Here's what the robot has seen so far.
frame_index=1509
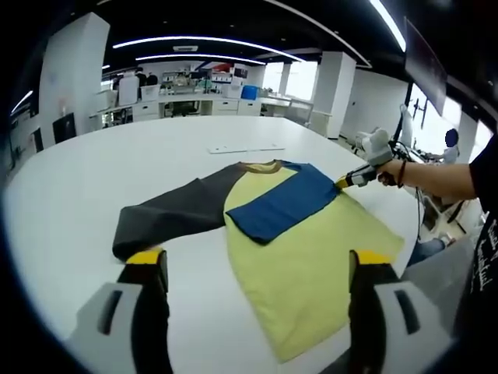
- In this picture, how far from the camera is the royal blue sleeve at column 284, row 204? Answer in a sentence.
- The royal blue sleeve at column 284, row 204 appears at a camera distance of 0.340 m.
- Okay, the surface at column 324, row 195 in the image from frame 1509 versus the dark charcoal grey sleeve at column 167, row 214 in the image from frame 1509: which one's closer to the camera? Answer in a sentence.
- Between the dark charcoal grey sleeve at column 167, row 214 in the image from frame 1509 and the surface at column 324, row 195 in the image from frame 1509, the nearer to the camera turns out to be the dark charcoal grey sleeve at column 167, row 214 in the image from frame 1509.
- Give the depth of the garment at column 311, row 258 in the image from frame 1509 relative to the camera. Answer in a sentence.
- The distance between the camera and the garment at column 311, row 258 in the image from frame 1509 comes out to 0.237 m.
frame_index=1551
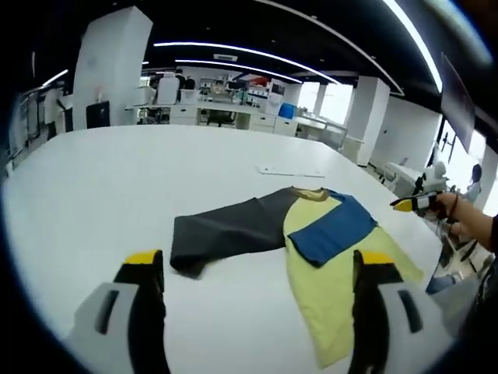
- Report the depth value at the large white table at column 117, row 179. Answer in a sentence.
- The large white table at column 117, row 179 lies at roughly 0.342 m from the camera.
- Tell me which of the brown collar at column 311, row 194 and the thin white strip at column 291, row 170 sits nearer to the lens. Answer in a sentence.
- Of the two, the brown collar at column 311, row 194 and the thin white strip at column 291, row 170, the one nearest the camera is the brown collar.
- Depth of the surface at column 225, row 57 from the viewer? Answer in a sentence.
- From the viewpoint of this photo, the surface at column 225, row 57 is 4.812 m away.
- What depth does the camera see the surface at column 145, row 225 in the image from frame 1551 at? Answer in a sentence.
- Relative to the camera, the surface at column 145, row 225 in the image from frame 1551 sits at a depth of 0.253 m.
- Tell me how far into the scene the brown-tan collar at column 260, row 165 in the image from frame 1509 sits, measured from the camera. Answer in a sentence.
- Seen from the camera, the brown-tan collar at column 260, row 165 in the image from frame 1509 lies at a depth of 0.476 m.
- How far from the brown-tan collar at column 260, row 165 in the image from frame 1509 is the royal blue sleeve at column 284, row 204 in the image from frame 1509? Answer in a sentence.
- The Euclidean distance from the royal blue sleeve at column 284, row 204 in the image from frame 1509 to the brown-tan collar at column 260, row 165 in the image from frame 1509 measures 0.172 m.
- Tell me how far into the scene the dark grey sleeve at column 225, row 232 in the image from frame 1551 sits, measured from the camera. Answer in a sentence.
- Relative to the camera, the dark grey sleeve at column 225, row 232 in the image from frame 1551 sits at a depth of 0.275 m.
